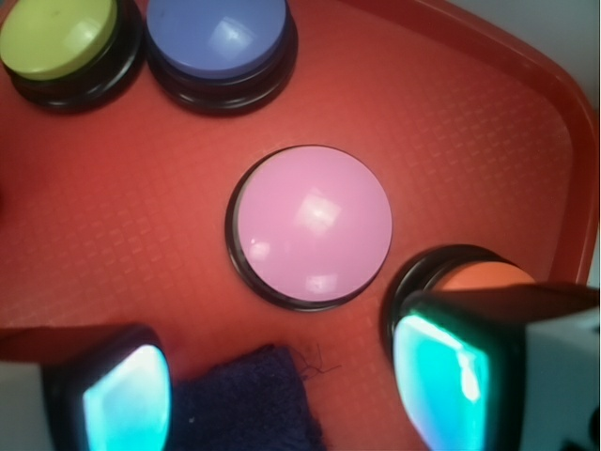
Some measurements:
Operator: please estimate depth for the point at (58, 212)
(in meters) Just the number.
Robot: 0.160
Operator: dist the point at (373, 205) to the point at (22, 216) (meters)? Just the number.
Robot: 0.185
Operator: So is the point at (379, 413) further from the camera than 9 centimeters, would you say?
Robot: Yes.
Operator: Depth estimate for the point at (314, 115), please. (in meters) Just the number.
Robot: 0.175
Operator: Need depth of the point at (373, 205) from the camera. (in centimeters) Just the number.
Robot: 13.9
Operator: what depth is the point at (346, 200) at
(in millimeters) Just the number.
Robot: 138
